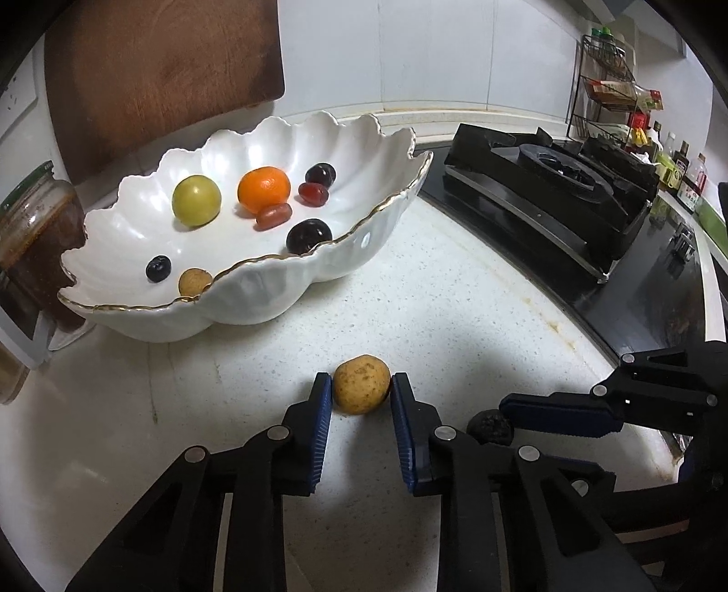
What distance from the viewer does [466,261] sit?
7.37 inches

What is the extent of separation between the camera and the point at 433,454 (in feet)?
0.239

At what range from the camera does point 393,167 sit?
0.633 ft

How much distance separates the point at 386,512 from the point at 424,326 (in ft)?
0.325

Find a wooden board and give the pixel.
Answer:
[154,73]

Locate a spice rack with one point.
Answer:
(610, 95)

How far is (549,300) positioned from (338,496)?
0.176 metres

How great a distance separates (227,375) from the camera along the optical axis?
0.451ft

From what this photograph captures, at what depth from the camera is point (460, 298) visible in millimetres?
166

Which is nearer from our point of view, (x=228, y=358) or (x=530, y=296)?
(x=228, y=358)

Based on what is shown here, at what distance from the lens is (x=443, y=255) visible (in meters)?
0.192

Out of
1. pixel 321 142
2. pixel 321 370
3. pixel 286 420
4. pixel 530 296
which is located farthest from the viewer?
pixel 321 142

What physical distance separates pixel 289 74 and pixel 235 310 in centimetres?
32.1

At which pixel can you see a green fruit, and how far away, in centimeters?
(196,206), 19.9 centimeters

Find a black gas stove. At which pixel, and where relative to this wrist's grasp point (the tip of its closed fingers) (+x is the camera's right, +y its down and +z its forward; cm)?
(568, 200), offset (16.4, -12.1, 3.2)

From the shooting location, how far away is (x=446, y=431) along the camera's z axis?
0.078 m

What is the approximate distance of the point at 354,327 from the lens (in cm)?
15.5

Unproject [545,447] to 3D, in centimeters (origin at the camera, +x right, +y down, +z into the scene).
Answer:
(9.1, 6.8, 10.4)

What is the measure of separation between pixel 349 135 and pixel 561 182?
0.209 metres

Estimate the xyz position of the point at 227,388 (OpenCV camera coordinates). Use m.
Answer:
(-0.071, 0.042, 0.132)

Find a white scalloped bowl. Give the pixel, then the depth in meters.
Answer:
[364,246], 0.123 meters

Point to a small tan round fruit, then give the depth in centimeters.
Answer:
[361,385], 10.8 centimeters

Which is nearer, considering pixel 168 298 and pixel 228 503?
pixel 228 503
